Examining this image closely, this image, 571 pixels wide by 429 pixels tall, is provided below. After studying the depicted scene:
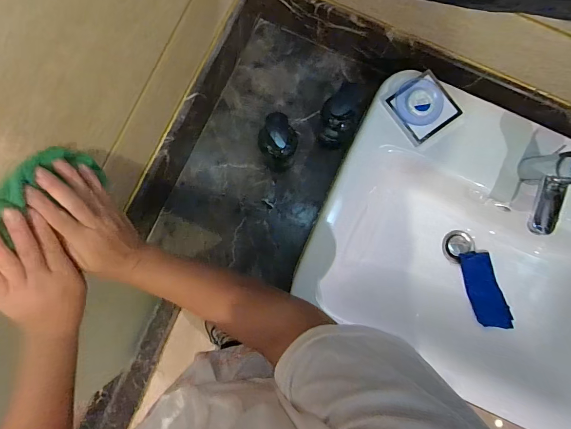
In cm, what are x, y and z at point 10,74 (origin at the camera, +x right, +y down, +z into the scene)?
(-21.4, -10.9, 26.8)

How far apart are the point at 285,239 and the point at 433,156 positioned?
293mm

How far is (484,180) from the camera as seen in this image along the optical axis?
2.029 ft

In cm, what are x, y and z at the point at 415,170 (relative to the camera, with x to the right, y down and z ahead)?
(22.2, -7.5, 58.9)

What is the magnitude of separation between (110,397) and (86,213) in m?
1.18

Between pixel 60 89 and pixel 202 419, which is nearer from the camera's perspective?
pixel 202 419

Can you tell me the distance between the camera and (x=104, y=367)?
1.25m

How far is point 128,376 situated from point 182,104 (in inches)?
44.46

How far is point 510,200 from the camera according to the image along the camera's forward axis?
58.2 cm

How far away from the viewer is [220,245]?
0.63 metres

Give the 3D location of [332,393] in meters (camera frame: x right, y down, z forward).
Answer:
(0.036, 0.139, 0.267)

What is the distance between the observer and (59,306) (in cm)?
36.7

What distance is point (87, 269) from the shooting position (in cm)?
38.6

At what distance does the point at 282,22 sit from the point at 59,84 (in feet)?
1.50

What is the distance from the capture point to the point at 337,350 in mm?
298

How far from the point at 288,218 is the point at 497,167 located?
14.30 inches

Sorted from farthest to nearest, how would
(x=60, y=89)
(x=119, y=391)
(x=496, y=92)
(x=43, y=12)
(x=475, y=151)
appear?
(x=119, y=391) → (x=475, y=151) → (x=496, y=92) → (x=60, y=89) → (x=43, y=12)

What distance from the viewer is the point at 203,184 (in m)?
0.64

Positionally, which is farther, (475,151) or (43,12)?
(475,151)

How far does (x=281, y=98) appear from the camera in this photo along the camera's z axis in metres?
0.66

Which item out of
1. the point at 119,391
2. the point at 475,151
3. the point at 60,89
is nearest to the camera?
the point at 60,89

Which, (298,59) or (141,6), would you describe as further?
(298,59)

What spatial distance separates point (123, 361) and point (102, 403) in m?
0.15
